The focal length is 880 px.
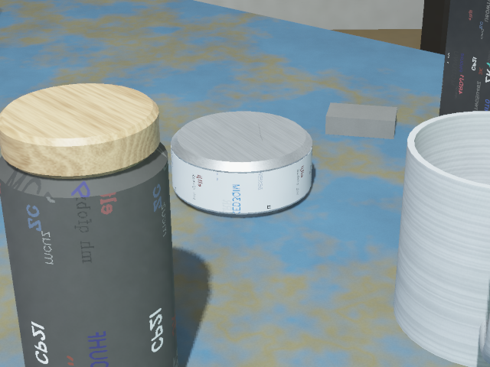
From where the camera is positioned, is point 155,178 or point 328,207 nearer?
point 155,178

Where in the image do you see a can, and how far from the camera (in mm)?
(241, 164), 491 mm

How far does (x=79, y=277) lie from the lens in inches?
12.29

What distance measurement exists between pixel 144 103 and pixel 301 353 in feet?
0.465

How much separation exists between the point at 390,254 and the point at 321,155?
13.0 cm

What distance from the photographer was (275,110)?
0.656 m

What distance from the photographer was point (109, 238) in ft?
1.011

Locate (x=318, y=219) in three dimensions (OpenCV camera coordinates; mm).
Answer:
(42, 21, 504)

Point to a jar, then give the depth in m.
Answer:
(89, 227), 0.304 m

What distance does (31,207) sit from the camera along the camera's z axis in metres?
0.303

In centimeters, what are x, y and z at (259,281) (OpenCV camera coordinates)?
(0.7, 5.0, 44.6)

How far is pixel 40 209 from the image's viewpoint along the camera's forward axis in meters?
0.302

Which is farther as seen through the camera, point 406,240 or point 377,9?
point 377,9

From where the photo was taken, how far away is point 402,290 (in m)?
0.403

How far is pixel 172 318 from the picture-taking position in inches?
13.81

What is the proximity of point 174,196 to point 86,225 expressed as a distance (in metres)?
0.228

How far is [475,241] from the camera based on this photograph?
0.358 m

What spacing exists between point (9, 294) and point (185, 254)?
0.093 meters
